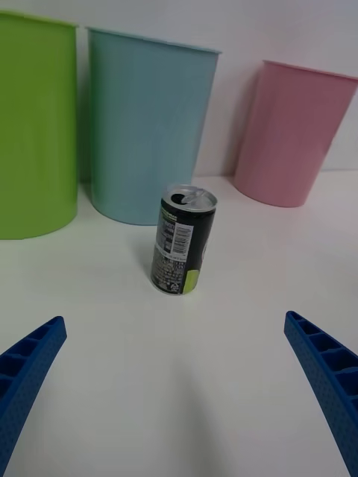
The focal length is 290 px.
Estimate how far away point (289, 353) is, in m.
0.26
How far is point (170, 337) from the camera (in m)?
0.26
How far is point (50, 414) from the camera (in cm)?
19.2
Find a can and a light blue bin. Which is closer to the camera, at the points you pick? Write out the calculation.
Can: pixel (183, 240), depth ≈ 27.1 cm
Light blue bin: pixel (151, 122), depth ≈ 33.6 cm
Comparison: 27.1 < 33.6
Closer to the camera: can
